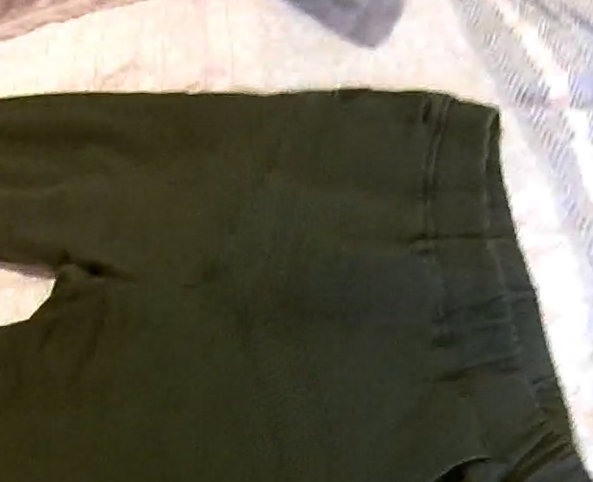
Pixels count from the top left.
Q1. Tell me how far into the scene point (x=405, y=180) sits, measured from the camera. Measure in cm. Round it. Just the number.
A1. 48

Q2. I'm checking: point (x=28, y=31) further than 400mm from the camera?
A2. yes

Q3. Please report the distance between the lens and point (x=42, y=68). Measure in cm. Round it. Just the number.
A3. 65

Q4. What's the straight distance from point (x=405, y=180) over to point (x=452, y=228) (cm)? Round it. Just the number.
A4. 6

